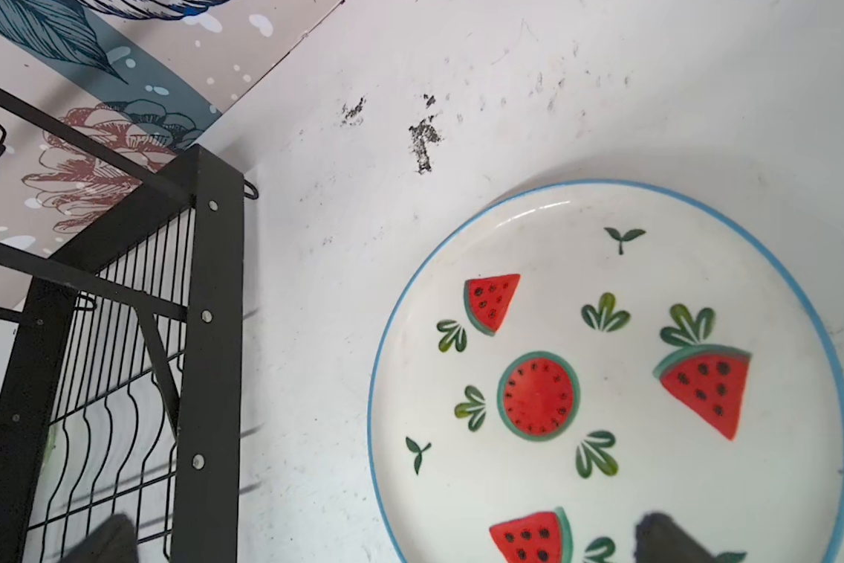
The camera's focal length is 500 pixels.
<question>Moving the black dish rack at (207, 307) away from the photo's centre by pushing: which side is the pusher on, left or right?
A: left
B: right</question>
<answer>B</answer>
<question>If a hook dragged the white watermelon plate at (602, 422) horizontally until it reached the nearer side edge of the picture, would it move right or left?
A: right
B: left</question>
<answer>A</answer>
